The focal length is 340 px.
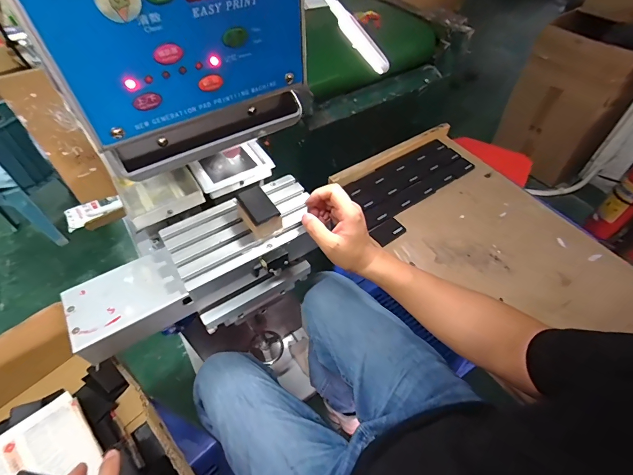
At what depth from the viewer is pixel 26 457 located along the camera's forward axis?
47.7 cm

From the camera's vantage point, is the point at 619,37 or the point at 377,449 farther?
the point at 619,37

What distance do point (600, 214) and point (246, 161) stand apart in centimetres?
163.1

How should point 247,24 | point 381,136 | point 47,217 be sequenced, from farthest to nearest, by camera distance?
1. point 47,217
2. point 381,136
3. point 247,24

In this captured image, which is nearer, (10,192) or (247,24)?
(247,24)

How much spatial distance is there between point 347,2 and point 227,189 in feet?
4.400

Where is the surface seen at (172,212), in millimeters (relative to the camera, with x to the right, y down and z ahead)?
(-226, -39, 536)

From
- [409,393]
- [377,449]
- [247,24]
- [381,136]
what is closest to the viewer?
[247,24]

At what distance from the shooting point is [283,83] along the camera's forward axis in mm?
306

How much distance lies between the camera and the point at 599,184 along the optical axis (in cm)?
157.2

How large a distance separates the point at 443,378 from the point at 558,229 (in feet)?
1.449

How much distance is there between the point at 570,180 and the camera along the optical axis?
1.772 metres

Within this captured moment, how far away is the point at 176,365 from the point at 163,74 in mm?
1210

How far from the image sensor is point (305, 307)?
68.3 cm

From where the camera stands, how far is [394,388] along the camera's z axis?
57.7 cm

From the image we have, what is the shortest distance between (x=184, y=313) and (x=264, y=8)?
0.430 meters

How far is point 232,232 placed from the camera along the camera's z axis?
0.533 m

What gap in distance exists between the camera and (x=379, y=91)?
1212 millimetres

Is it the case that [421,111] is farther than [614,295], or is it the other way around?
[421,111]

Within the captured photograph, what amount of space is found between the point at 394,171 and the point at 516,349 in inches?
18.86

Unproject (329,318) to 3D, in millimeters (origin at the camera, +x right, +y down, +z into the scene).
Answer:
(23, 151, 640)

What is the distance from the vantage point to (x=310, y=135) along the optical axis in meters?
1.137

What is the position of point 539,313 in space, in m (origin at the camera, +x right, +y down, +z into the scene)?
(0.409, 0.139, 0.627)
